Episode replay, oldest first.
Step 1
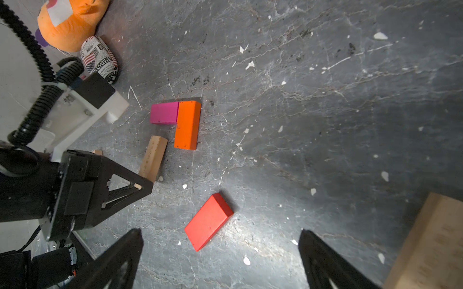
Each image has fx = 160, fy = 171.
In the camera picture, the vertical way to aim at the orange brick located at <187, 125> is up.
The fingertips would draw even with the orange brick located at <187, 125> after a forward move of 13.9 centimeters.
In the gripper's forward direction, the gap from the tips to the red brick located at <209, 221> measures 6.5 centimeters.
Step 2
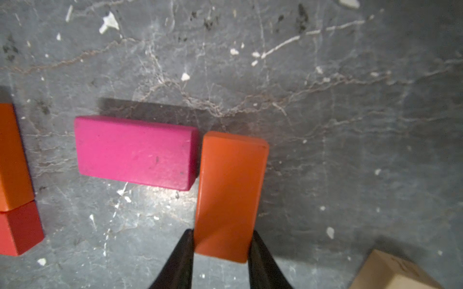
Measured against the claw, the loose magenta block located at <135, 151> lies left.
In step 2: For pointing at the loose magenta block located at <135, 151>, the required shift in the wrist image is up.
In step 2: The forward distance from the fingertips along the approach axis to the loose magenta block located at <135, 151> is 0.7 centimeters.
